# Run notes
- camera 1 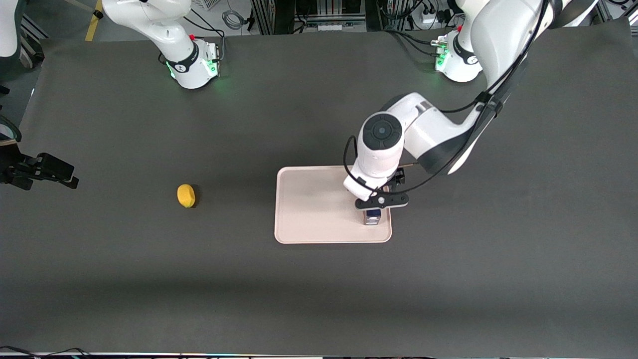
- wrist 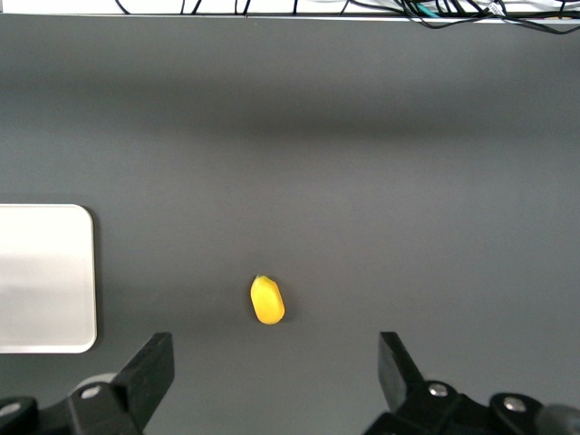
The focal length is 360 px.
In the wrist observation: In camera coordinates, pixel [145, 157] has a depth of 59.7 cm.
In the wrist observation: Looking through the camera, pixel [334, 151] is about 59.8 cm away.
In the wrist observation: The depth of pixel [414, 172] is 60.0 cm.
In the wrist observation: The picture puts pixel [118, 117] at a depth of 59.3 cm.
